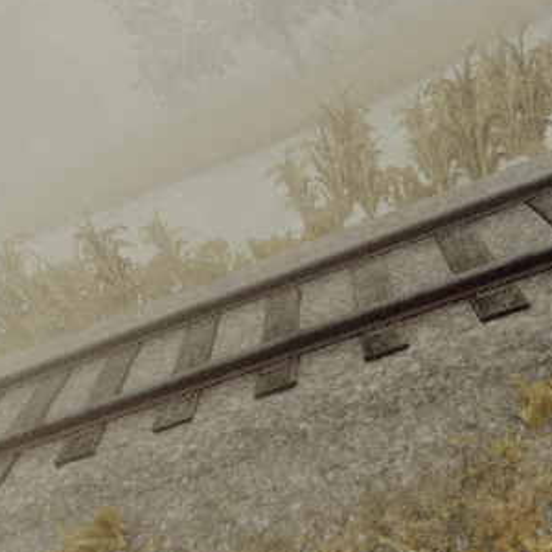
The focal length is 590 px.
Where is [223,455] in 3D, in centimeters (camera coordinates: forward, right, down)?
(463, -42, 146)

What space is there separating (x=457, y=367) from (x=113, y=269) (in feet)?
22.5

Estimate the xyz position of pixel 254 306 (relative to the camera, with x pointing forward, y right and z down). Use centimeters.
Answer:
(678, -22, 38)

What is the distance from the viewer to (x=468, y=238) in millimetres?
5955

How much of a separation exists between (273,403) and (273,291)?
210 centimetres

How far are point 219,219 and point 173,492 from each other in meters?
10.4

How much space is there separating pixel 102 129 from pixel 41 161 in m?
5.62

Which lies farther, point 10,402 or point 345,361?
point 10,402

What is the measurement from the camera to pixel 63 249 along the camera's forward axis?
61.2 feet

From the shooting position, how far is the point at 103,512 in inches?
162

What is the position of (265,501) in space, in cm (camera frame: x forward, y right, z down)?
(401, -7, 161)

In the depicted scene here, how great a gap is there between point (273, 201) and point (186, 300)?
20.4 feet

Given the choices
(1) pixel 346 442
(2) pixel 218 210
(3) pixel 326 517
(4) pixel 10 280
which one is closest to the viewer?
(3) pixel 326 517

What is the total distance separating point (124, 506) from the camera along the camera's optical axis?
15.3 feet

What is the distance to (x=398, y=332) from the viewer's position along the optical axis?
490cm

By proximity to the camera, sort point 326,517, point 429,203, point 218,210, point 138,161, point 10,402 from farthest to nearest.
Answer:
point 138,161
point 218,210
point 429,203
point 10,402
point 326,517

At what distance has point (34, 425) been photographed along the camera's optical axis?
5.78 meters

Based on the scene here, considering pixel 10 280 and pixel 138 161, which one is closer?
pixel 10 280

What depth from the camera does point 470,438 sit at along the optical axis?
12.2ft

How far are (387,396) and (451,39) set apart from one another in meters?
18.9

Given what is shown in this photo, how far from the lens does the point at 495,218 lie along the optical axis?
6253mm

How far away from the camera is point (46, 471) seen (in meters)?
5.35

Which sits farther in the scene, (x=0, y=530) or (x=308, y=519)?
(x=0, y=530)
